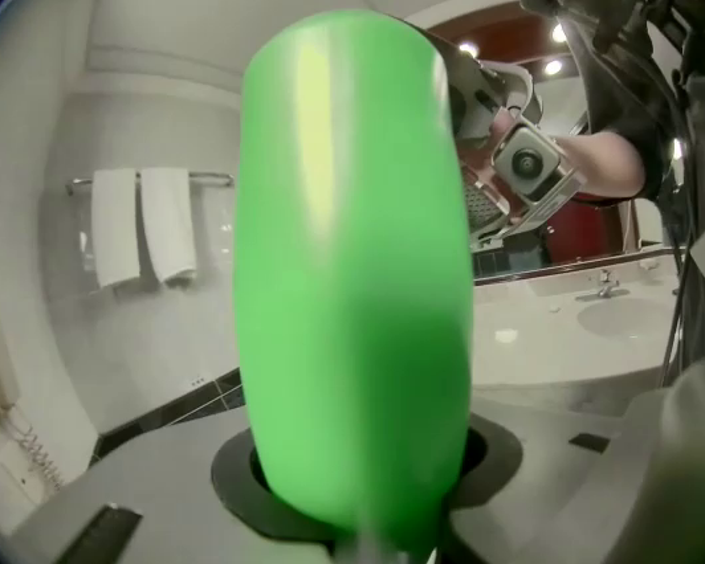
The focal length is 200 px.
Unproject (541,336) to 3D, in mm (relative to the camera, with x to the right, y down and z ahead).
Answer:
(611, 179, 480)

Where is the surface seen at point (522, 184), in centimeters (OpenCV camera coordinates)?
(9.5, -5.6, 8.4)

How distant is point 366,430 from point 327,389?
15mm

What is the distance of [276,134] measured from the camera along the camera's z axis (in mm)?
49

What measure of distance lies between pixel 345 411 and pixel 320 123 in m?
0.07

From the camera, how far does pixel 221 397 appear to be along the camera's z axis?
0.60m

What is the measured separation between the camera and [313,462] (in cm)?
4.5

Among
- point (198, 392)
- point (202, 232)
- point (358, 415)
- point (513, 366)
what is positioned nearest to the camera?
point (358, 415)

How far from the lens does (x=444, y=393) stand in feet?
0.16

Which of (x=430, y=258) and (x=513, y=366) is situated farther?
(x=513, y=366)

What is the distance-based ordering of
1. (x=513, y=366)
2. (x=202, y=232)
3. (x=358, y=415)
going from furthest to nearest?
(x=202, y=232), (x=513, y=366), (x=358, y=415)

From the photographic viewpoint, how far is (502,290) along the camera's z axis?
2.713 ft

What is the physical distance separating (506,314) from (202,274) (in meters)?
1.21

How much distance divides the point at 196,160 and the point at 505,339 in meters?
1.36

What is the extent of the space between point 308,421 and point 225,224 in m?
0.90

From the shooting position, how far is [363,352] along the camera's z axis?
1.74 inches

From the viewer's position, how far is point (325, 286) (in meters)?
0.04

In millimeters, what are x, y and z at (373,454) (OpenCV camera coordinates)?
(5, 47, 44)

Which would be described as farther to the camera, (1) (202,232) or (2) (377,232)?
(1) (202,232)

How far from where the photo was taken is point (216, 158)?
2.322 feet

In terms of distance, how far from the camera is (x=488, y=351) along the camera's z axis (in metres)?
0.53

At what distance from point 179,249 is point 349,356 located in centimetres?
71.0
